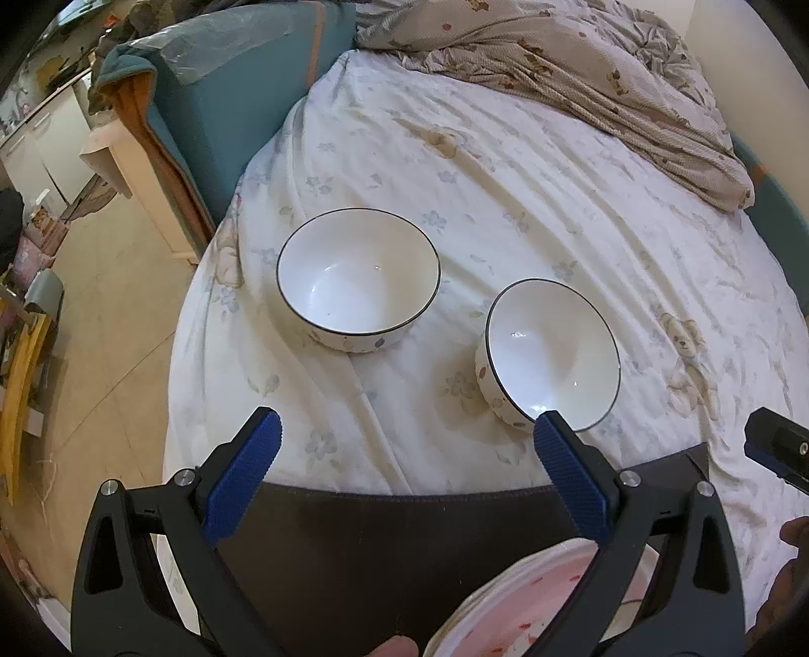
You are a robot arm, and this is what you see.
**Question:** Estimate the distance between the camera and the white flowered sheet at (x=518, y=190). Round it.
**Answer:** 33 cm

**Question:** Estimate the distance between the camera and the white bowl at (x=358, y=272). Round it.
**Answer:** 26 cm

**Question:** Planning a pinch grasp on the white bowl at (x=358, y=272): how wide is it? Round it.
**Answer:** 12 cm

